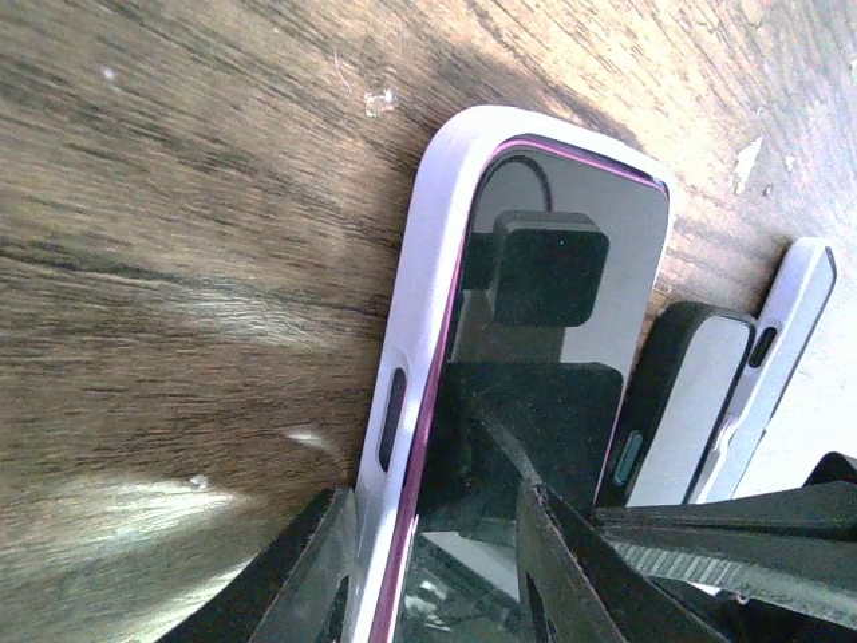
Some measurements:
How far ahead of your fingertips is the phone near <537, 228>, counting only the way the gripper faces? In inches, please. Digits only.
0.9
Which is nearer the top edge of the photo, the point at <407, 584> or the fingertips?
the fingertips
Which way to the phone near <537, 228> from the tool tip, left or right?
right
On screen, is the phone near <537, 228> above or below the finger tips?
above
